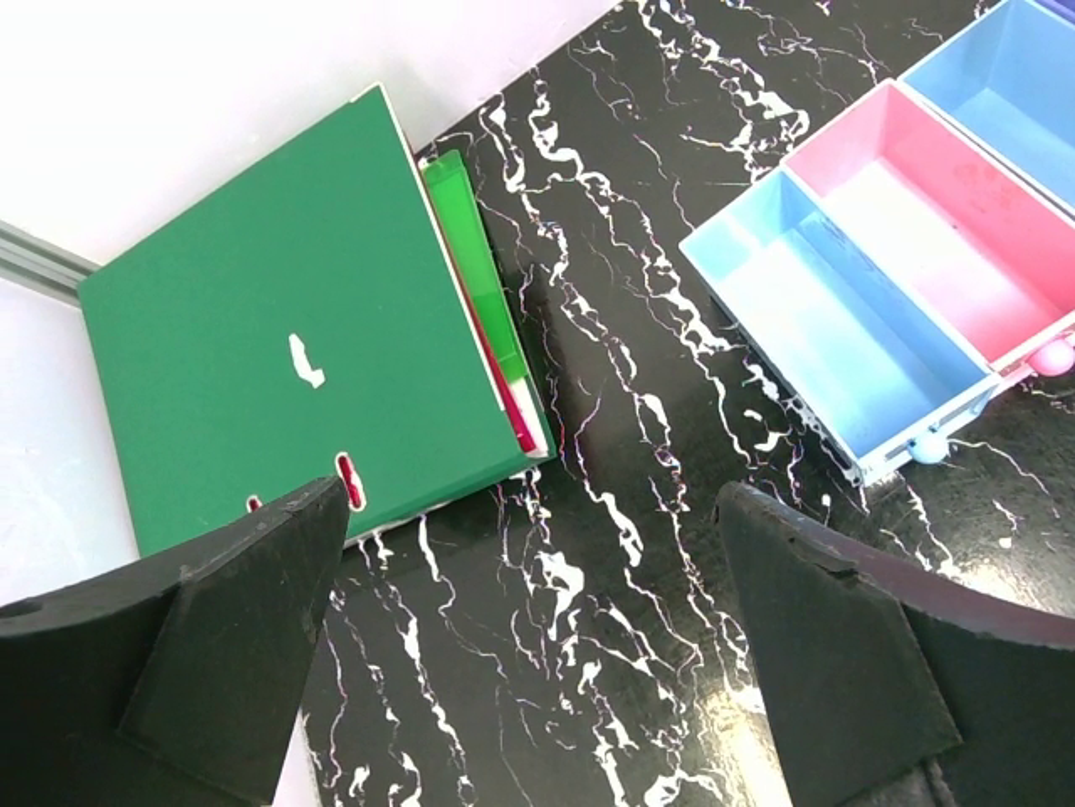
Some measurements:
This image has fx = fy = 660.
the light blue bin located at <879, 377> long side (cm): 18.3
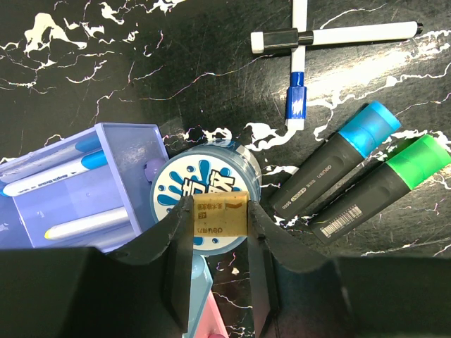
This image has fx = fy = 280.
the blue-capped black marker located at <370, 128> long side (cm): 10.4
